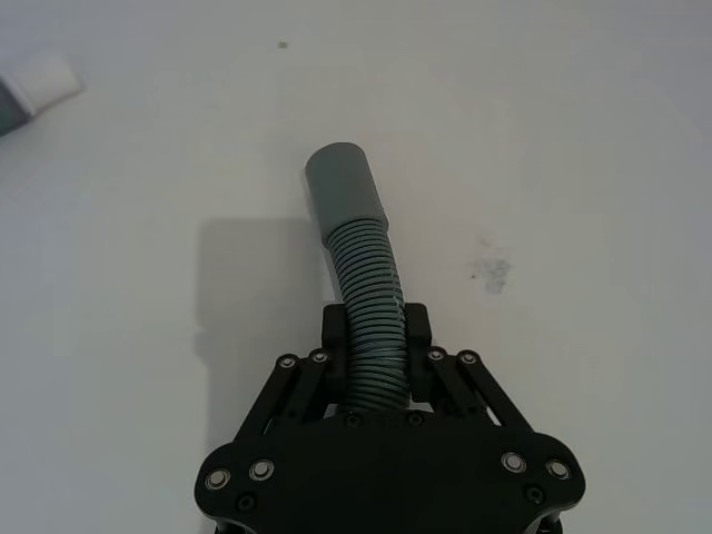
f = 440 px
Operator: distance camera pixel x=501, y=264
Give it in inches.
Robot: approximately 7.1 in
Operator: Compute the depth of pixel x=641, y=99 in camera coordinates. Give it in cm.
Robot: approximately 23.5 cm
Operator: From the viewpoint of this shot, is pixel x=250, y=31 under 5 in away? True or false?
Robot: false
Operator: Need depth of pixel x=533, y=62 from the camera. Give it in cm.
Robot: approximately 24.6 cm
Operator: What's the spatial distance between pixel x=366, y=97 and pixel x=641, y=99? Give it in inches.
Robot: approximately 5.9 in
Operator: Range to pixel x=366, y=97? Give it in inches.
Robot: approximately 9.2 in
